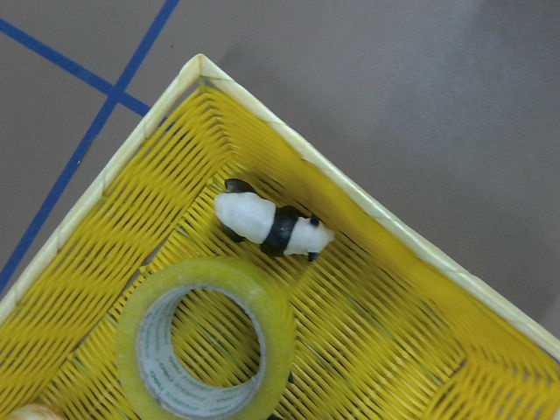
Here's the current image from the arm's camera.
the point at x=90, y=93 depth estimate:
339mm
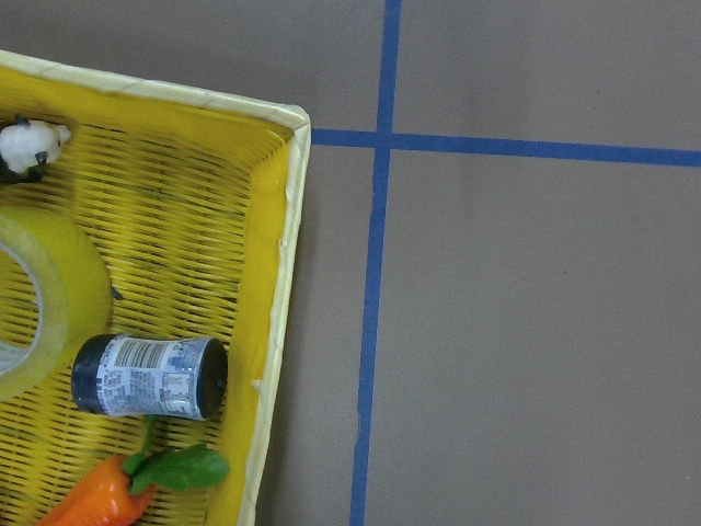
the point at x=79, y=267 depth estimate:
299mm
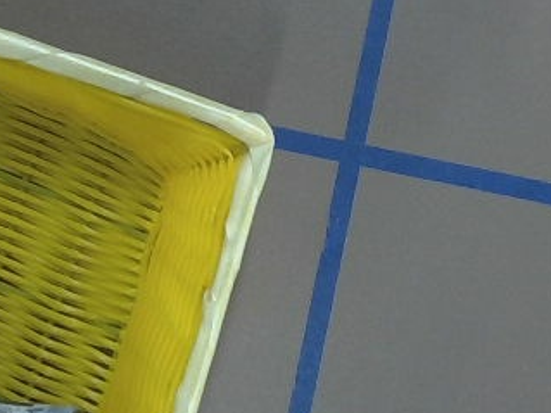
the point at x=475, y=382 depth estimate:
380mm
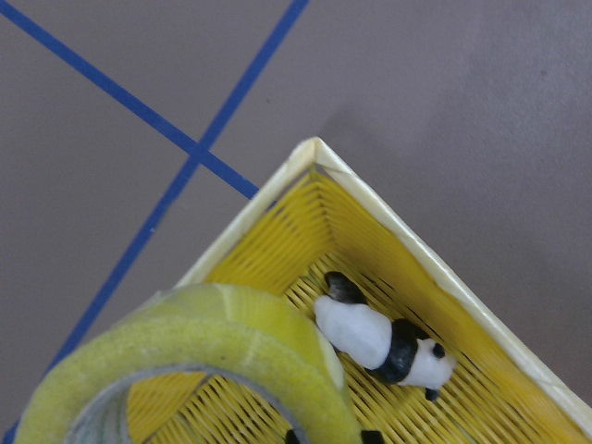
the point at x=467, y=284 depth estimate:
268mm
